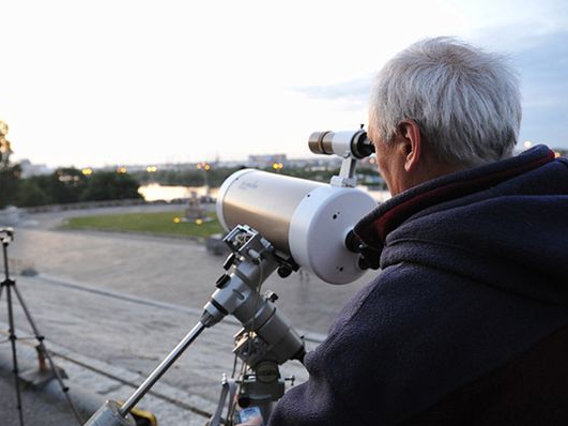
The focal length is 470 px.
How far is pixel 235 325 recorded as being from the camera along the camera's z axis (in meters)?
7.73

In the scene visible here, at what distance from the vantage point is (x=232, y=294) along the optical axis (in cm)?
184

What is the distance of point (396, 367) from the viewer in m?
0.86

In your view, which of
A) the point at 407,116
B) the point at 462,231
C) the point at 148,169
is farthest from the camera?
the point at 148,169

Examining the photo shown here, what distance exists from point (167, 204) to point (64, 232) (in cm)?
1782

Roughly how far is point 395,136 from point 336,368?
54cm

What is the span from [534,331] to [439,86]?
52 cm

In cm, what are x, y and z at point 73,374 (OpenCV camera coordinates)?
(-176, 135, 389)

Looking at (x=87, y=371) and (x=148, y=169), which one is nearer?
(x=87, y=371)

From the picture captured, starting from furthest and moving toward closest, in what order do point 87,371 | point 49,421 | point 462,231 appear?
point 87,371 → point 49,421 → point 462,231

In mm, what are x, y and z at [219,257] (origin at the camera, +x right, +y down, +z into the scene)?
(-2169, 1498, 15728)

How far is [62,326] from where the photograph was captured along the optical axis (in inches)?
250

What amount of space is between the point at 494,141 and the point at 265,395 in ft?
4.58

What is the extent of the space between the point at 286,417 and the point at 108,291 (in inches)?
425

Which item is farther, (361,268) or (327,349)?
(361,268)

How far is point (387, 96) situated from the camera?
108cm

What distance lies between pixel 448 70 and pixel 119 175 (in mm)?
46649

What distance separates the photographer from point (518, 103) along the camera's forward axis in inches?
42.2

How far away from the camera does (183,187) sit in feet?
145

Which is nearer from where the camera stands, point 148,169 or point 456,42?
point 456,42

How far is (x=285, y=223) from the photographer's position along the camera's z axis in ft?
6.62

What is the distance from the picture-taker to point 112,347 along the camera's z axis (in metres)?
5.39

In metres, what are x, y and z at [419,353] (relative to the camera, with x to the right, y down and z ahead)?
(0.25, 0.25, 0.85)
